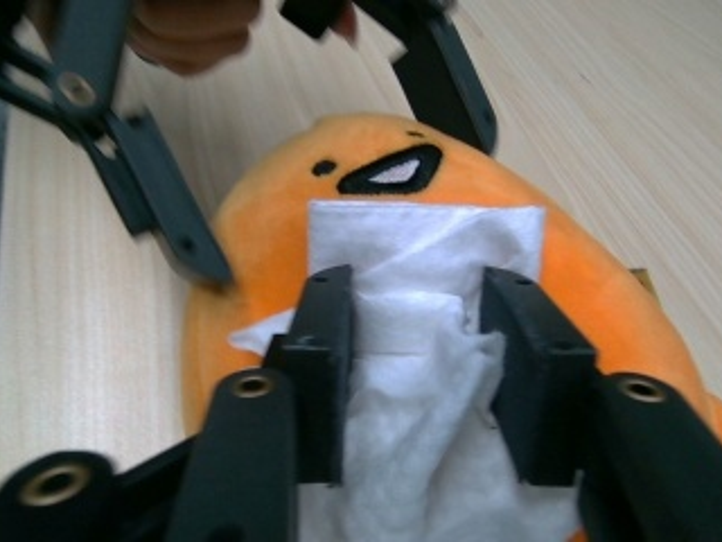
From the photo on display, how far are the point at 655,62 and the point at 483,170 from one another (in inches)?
14.03

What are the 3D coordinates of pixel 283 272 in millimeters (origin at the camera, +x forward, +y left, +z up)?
(101, 16, 0)

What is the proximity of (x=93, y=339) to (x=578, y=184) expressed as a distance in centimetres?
24.4

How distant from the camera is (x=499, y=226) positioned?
3.71 inches

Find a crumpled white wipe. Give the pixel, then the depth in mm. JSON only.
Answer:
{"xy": [420, 294], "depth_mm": 93}

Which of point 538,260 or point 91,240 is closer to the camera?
point 538,260

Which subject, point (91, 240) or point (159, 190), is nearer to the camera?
point (159, 190)

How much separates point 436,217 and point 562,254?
1.08 inches

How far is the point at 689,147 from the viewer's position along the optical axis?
306 mm

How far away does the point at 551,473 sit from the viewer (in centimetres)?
7.1

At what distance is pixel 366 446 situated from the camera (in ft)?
0.266

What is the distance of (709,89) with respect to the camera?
0.355m

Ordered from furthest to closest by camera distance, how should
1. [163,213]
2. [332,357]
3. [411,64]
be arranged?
[411,64]
[163,213]
[332,357]

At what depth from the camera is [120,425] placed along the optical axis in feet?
0.518

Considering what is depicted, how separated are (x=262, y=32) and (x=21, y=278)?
20.3 cm

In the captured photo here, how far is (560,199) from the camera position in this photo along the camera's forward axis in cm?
25.7

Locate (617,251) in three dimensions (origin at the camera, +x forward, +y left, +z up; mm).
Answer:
(241, -127, 10)

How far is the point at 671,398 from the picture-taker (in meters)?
0.062
